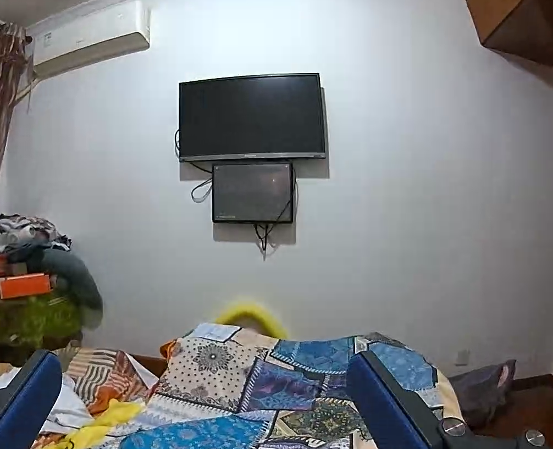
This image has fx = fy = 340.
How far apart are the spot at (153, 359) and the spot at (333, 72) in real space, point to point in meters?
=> 1.63 metres
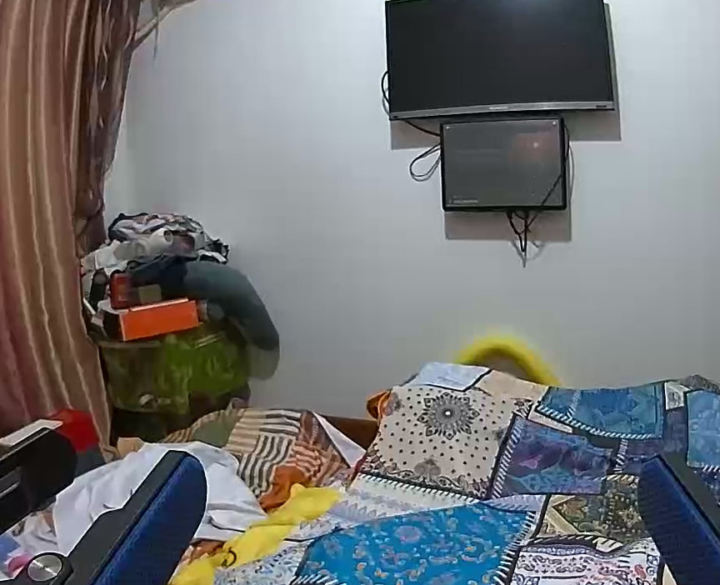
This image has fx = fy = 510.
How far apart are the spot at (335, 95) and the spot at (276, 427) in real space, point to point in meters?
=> 1.19 metres
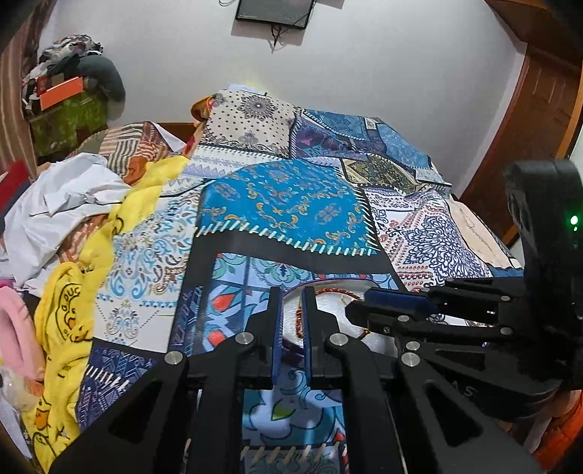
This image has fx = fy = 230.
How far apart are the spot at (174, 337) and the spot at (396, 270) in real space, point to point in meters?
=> 0.24 metres
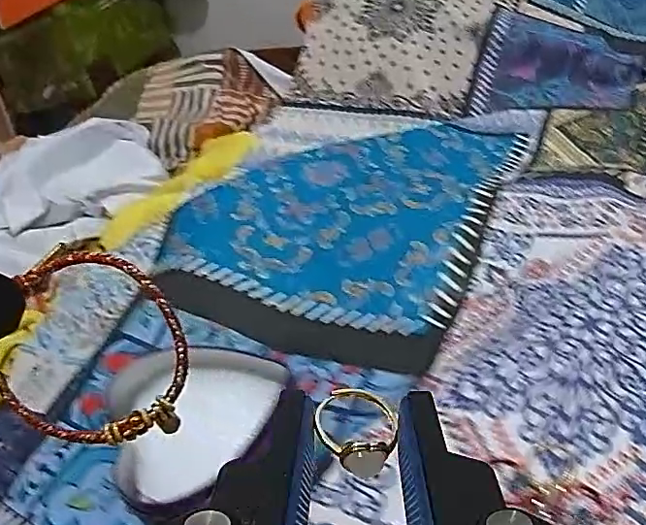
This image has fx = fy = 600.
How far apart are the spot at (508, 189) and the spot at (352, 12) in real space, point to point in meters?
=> 0.41 metres
